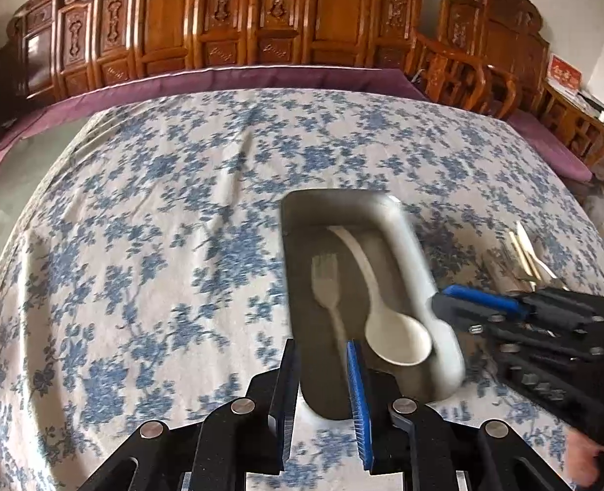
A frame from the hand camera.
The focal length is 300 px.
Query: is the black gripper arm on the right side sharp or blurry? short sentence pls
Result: The gripper arm on the right looks blurry.
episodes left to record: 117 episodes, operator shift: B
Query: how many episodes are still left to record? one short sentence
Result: There are 117 episodes left to record.
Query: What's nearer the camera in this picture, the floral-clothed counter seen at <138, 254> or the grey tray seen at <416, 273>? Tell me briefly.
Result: The grey tray is nearer the lens.
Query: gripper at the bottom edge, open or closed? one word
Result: Open
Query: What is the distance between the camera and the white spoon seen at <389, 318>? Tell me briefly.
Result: The camera is 251 mm from the white spoon seen at <389, 318>.
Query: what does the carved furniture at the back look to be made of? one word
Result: Wood
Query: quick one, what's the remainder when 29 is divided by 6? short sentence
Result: The remainder is 5.
